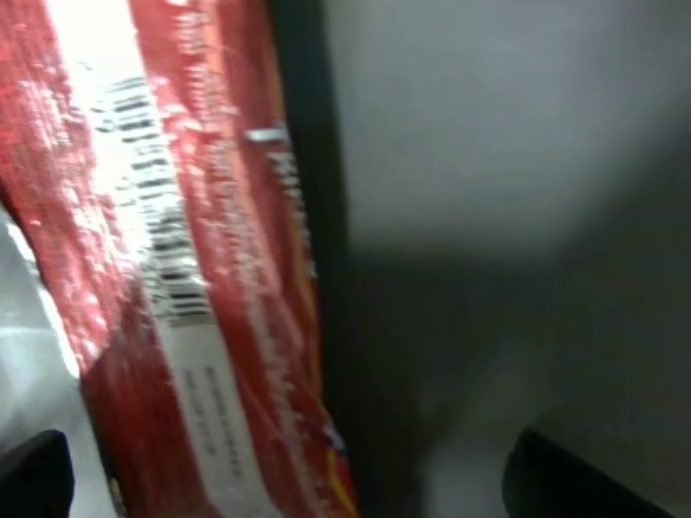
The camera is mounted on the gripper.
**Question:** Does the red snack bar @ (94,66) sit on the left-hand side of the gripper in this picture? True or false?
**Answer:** true

